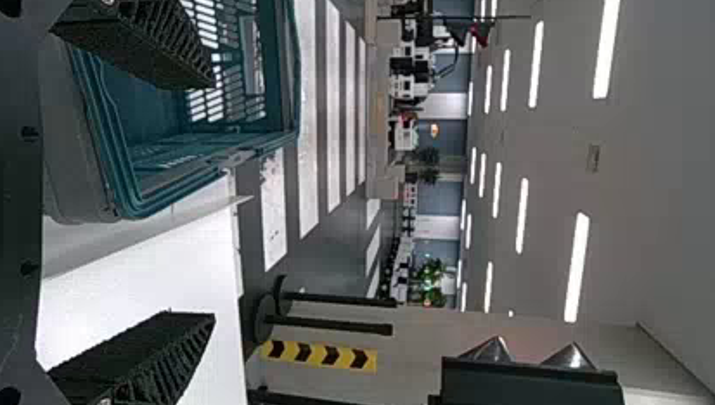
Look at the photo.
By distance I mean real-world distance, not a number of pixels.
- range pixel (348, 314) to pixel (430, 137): 33 feet
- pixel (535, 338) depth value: 9 feet
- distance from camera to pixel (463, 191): 40 feet
